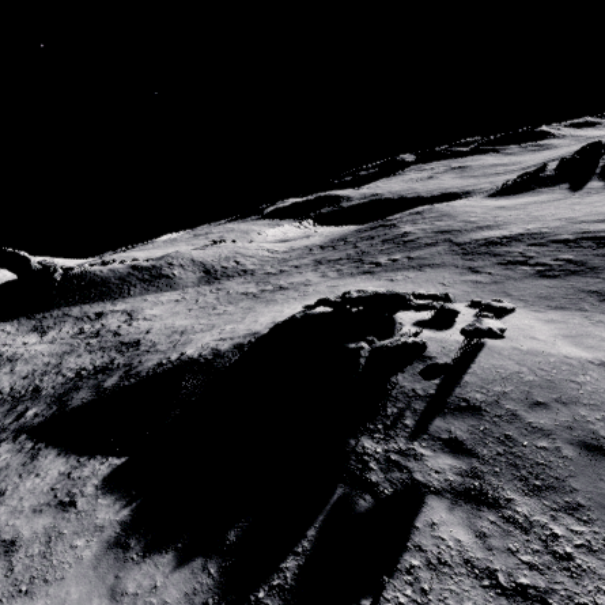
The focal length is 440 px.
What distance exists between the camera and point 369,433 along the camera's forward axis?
8.47 m

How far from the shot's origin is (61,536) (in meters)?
8.51

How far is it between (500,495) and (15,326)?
34.7 m

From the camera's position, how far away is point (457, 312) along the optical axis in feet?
39.7

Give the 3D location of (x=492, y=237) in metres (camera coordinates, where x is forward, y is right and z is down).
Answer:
(21.30, 9.86, -3.39)

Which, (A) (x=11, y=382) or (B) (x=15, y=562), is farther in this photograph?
(A) (x=11, y=382)

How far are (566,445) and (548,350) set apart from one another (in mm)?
3009

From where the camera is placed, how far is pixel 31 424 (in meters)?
14.5

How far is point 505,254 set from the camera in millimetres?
17864

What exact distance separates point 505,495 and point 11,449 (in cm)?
1276

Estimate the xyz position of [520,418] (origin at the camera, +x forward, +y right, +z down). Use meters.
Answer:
(8.03, 4.20, 2.21)

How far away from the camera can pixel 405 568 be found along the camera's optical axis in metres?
5.73

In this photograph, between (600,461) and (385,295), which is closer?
(600,461)

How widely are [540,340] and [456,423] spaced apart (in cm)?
378

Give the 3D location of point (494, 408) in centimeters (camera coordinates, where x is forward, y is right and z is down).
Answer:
(839, 385, 211)

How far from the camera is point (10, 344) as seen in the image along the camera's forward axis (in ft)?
95.5

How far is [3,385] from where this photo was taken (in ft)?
68.8

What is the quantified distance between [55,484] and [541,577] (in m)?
9.59

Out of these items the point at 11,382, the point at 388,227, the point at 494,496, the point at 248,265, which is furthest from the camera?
the point at 248,265

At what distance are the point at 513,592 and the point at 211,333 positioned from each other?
14317 mm

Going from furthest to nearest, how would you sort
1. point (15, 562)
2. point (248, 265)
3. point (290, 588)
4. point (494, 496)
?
point (248, 265) → point (15, 562) → point (494, 496) → point (290, 588)

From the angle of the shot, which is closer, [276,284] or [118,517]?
[118,517]

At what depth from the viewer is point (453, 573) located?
559cm
